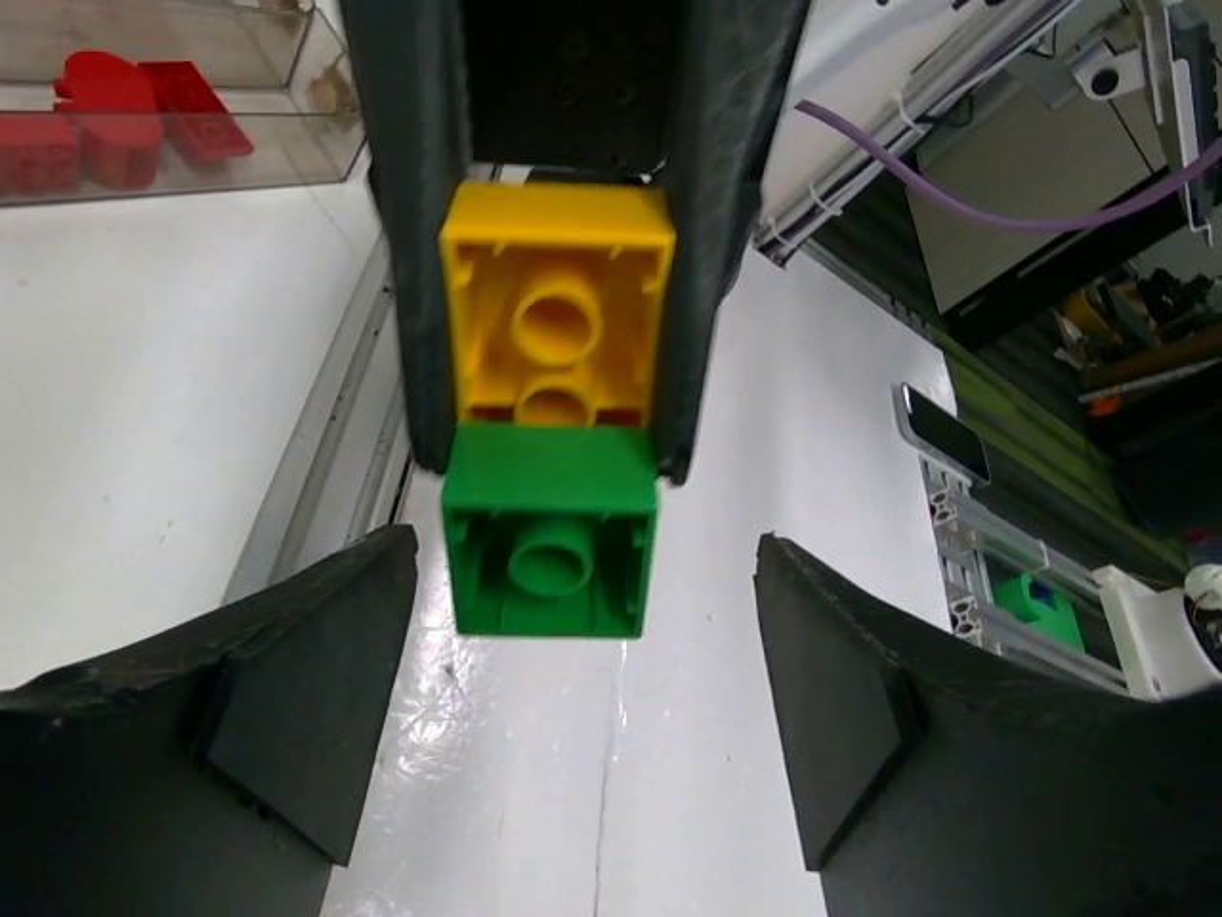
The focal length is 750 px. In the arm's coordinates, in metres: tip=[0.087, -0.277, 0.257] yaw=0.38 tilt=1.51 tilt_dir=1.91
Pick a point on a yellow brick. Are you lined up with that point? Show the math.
Yellow brick: pixel (554, 325)
Going straight down, the gripper lands at: (275, 781)
Error right in the picture: about -0.030 m, ignoring height (the point only appears right of the landing spot because of the viewpoint)
Error up in the picture: about 0.010 m
Picture right, in the arm's axes = (cos(yaw), sin(yaw)) = (cos(0.38), sin(0.38)) = (0.929, 0.371)
Picture up, in the arm's axes = (-sin(yaw), cos(yaw)) = (-0.371, 0.929)
Move = error right * picture right + error up * picture up = -0.030 * (0.929, 0.371) + 0.010 * (-0.371, 0.929) = (-0.032, -0.002) m
New position = tip + move = (0.087, -0.277) + (-0.032, -0.002) = (0.055, -0.279) m
Length of the move = sqrt((-0.032)^2 + (-0.002)^2) = 0.032 m
Lined up (within 0.02 m)? 0.032 >= 0.02, so no
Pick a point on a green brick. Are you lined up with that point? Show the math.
Green brick: pixel (548, 554)
Going straight down, the gripper lands at: (275, 781)
Error right in the picture: about -0.015 m, ignoring height (the point only appears right of the landing spot because of the viewpoint)
Error up in the picture: about -0.012 m, ignoring height (the point only appears above the landing spot because of the viewpoint)
Picture right, in the arm's axes = (cos(yaw), sin(yaw)) = (cos(0.38), sin(0.38)) = (0.929, 0.371)
Picture up, in the arm's axes = (-sin(yaw), cos(yaw)) = (-0.371, 0.929)
Move = error right * picture right + error up * picture up = -0.015 * (0.929, 0.371) + (-0.012) * (-0.371, 0.929) = (-0.009, -0.017) m
New position = tip + move = (0.087, -0.277) + (-0.009, -0.017) = (0.078, -0.294) m
Length of the move = sqrt((-0.009)^2 + (-0.017)^2) = 0.019 m
Lined up (within 0.02 m)? 0.019 < 0.02, so yes
